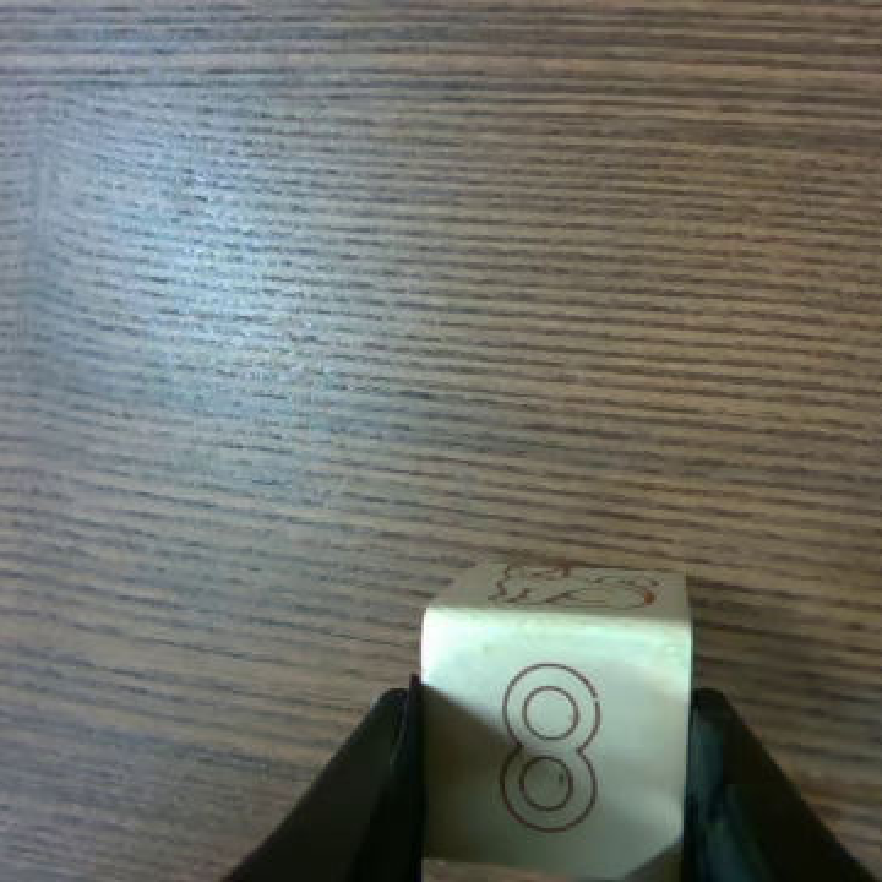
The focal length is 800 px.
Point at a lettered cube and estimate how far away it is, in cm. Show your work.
Location: (557, 640)
Edge pixels: (428, 714), (687, 728)
Apparent size = √((687 − 428)² + (728 − 714)²) = 259 px
Actual size ≈ 2.9 cm
Depth = focal length × actual size ÷ apparent size = 800 × 2.9 ÷ 259 = 9.0 cm
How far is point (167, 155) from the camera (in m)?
0.125
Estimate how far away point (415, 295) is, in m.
0.120
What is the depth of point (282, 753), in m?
0.124
